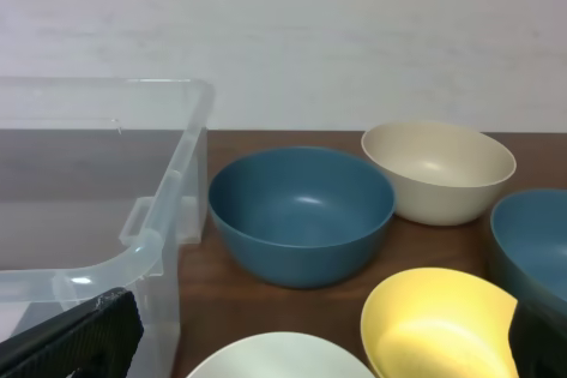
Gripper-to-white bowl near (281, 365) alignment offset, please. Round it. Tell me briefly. Translate 0.02 m to the left and 0.13 m down.
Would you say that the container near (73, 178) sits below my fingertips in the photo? No.
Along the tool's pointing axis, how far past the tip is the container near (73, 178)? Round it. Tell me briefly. I'd say 0.29 m.
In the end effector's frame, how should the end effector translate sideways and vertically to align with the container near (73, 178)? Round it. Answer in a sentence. Move the gripper 0.25 m to the left and 0.09 m down.
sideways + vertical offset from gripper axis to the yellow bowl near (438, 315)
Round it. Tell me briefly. Shift 0.09 m to the right and 0.14 m down.
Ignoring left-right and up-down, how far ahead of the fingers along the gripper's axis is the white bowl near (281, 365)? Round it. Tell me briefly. I'd say 0.10 m.
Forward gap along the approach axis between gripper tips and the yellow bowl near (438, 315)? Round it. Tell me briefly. Approx. 0.16 m.
